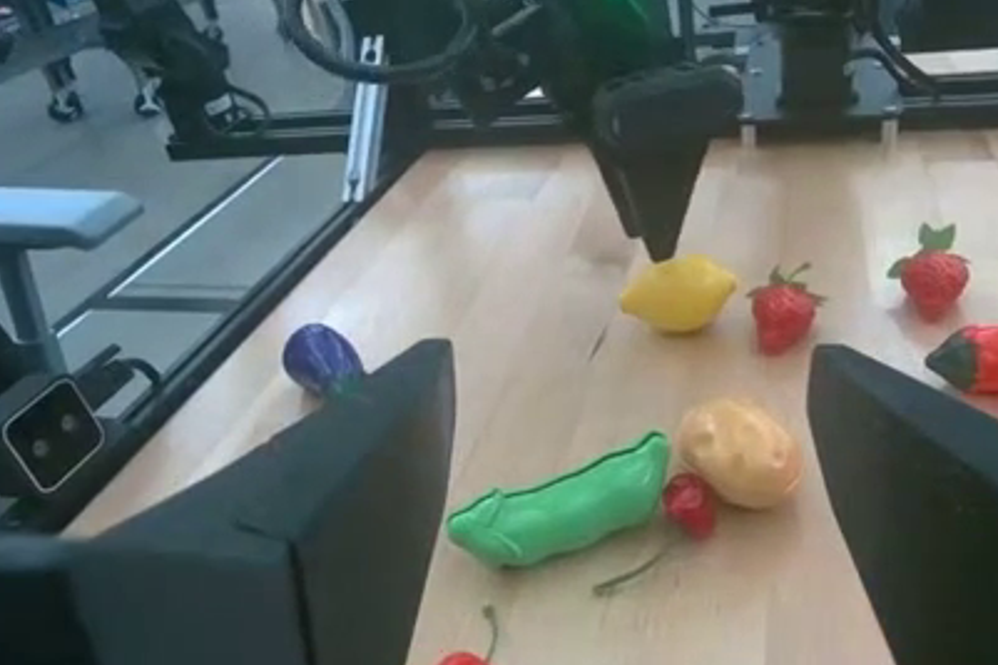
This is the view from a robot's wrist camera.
Prompt: Is the red strawberry at (937, 272) located at the right of the gripper, in this picture? True or false?
Response: true

Prompt: Which way is the yellow lemon at (675, 297) from the fingertips, left or right, and how far (meters)? No need to be exact.
Response: 0.05 m right

Prompt: how far sideways is the tan potato at (737, 447) from the tool tip
Measure in meters. No need to be exact.
Response: 0.06 m right

Prompt: How far in the gripper's pointing direction does the red strawberry at (937, 272) lie beyond the fingertips (meters)? No need to be exact.
Response: 0.30 m

Prompt: Where is the pea pod at (521, 526) relative to my fingertips, in my own frame (meters)? No need to be exact.
Response: 0.03 m left, 0.15 m down, 0.16 m forward

